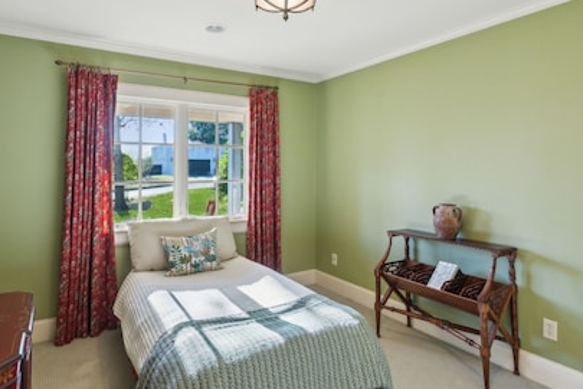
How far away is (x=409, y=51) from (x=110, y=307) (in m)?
3.47

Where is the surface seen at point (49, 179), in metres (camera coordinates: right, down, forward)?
(-2.01, -0.13, 2.98)

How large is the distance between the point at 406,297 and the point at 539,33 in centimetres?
224

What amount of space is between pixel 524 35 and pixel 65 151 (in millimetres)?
3592

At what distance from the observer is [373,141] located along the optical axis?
3737mm

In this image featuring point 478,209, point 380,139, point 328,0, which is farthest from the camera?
point 380,139

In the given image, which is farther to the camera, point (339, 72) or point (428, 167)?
point (339, 72)

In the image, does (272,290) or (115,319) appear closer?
(272,290)

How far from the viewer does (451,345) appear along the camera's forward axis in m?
3.06

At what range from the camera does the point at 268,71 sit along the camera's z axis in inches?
156

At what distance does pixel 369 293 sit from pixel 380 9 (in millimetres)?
2630

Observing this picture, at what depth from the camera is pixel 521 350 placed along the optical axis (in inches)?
105

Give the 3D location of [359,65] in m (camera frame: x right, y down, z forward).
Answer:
(0.70, -1.36, 3.82)

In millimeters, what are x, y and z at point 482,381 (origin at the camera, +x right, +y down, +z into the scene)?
(1275, 1238, 2597)

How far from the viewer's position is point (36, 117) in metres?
2.90

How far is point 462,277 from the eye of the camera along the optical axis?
2.85 m

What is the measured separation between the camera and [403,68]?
340 centimetres

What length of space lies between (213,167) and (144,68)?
117 centimetres

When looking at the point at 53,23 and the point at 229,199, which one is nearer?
the point at 53,23

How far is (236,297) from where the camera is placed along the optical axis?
2.50 m

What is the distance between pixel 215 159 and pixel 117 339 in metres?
1.87

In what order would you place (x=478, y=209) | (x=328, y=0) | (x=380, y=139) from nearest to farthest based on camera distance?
(x=328, y=0) → (x=478, y=209) → (x=380, y=139)

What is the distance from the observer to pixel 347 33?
2.97 m
